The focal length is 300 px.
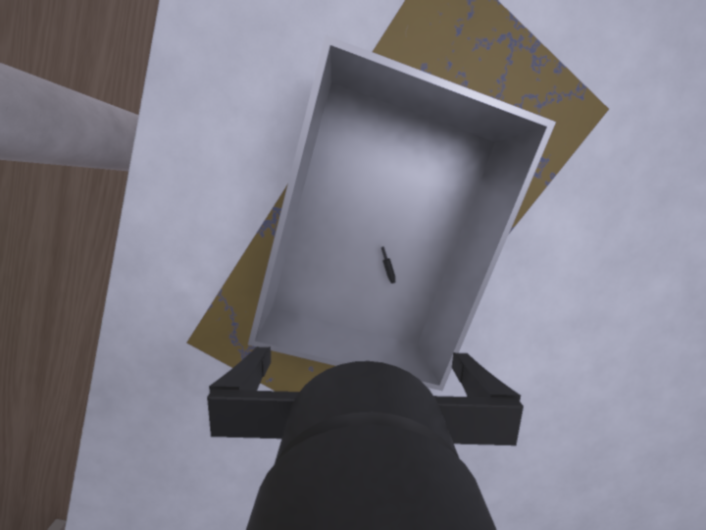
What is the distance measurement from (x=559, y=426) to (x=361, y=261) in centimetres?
33.1

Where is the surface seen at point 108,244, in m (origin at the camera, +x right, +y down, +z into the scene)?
(-0.745, -0.061, 0.928)

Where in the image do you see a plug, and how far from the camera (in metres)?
(388, 267), 0.304 metres

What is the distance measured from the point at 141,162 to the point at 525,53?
1.190ft

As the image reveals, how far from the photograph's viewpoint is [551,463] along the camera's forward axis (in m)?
0.394

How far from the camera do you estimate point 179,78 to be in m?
0.265

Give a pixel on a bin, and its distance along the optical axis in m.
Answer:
(401,196), 0.296 m

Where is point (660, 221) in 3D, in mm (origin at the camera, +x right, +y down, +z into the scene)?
(327, -46, 324)

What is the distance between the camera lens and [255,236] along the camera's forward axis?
30.0 centimetres

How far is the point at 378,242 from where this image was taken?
30.6cm

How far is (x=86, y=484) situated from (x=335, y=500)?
478 mm

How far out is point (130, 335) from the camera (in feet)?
1.044

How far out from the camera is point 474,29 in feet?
0.881

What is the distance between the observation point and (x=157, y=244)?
298 millimetres

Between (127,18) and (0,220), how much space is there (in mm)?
687

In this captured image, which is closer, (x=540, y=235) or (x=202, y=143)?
(x=202, y=143)

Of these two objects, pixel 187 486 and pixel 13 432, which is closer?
pixel 187 486

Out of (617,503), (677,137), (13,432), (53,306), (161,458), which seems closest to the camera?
(677,137)

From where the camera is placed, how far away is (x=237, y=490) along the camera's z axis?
0.374 m
